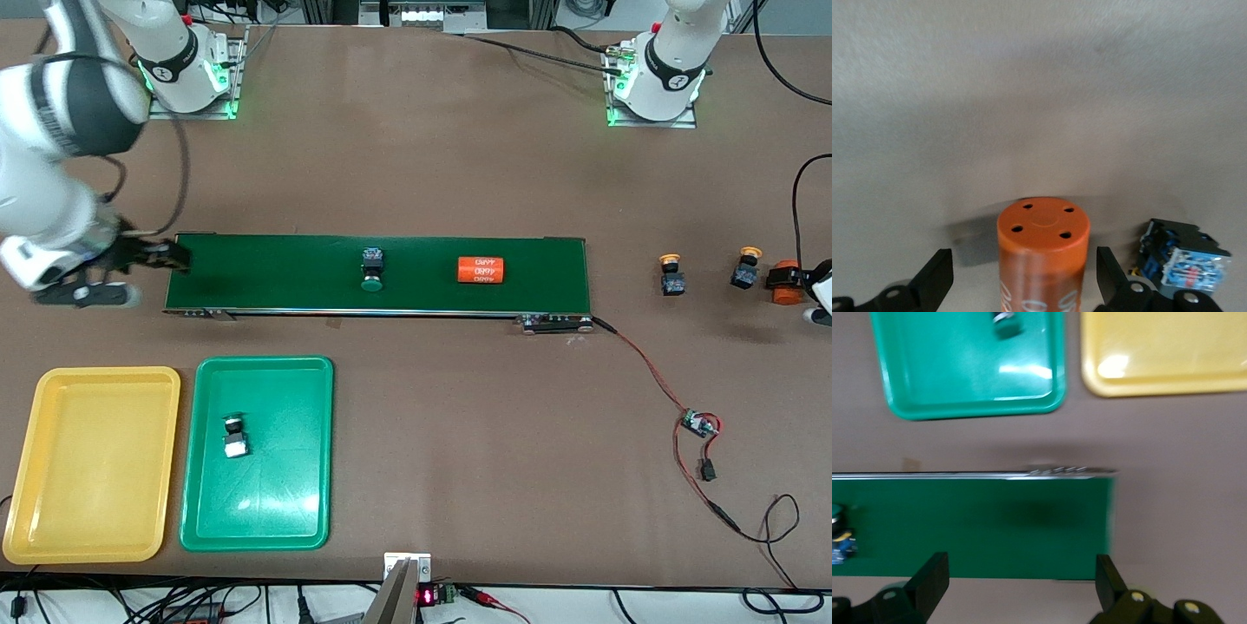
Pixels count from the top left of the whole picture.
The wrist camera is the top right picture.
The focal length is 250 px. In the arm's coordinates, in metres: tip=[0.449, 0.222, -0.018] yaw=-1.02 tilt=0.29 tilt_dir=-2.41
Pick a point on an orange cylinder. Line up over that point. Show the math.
Orange cylinder: pixel (1043, 244)
Where the gripper would land: (1025, 253)
Offset right in the image ≈ 0.010 m
Offset up in the image ≈ 0.042 m
Image right, in the arm's axes = (cos(yaw), sin(yaw)) = (cos(-1.02), sin(-1.02)) = (0.523, -0.852)
Image up, in the arm's axes = (-sin(yaw), cos(yaw)) = (0.852, 0.523)
Move = offset right × image right + offset up × image up = 0.010 × (0.523, -0.852) + 0.042 × (0.852, 0.523) = (0.041, 0.013) m
Target = tip + move = (0.449, 0.222) + (0.041, 0.013) = (0.490, 0.235) m
Length of the move = √(0.041² + 0.013²) = 0.043 m
Lined up before the move (within 0.02 m)? 0.043 ≥ 0.02, so no
